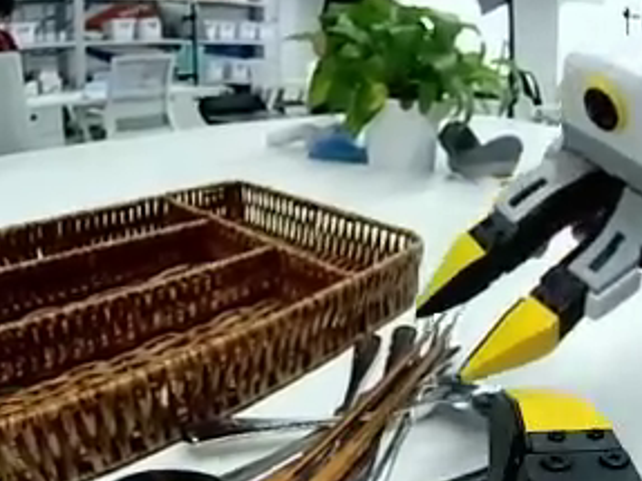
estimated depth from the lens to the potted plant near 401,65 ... 0.701 m
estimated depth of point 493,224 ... 0.228 m
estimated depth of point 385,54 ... 0.699 m
